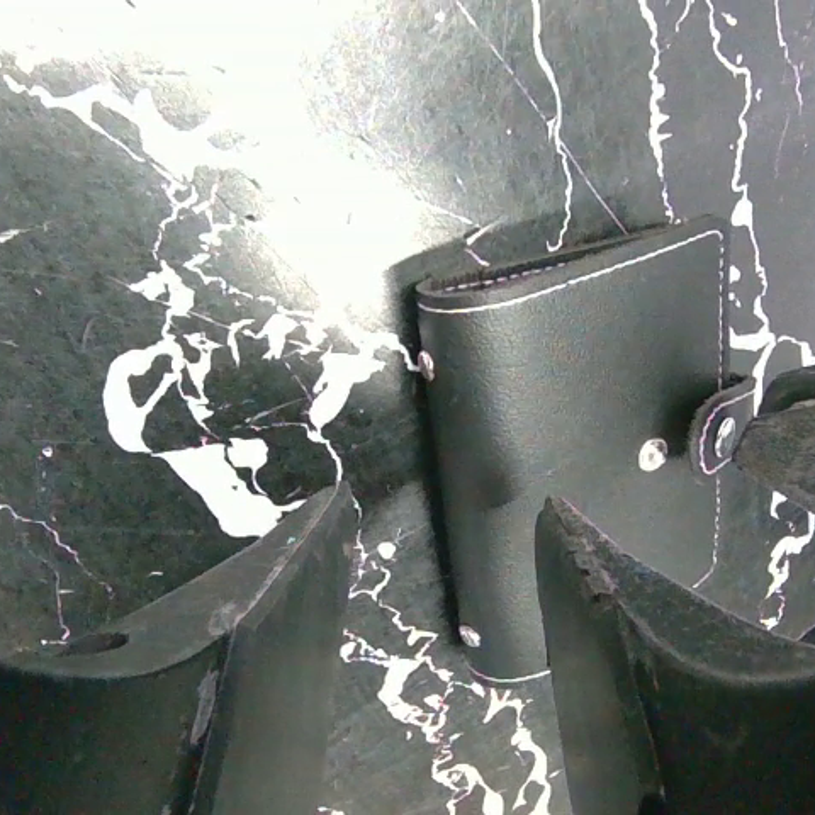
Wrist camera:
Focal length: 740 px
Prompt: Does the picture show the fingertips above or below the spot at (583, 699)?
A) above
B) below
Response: A

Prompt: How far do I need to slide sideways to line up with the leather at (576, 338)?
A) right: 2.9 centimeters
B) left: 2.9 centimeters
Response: A

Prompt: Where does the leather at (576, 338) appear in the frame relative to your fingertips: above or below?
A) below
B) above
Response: B

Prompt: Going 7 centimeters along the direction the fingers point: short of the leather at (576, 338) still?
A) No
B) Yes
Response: A

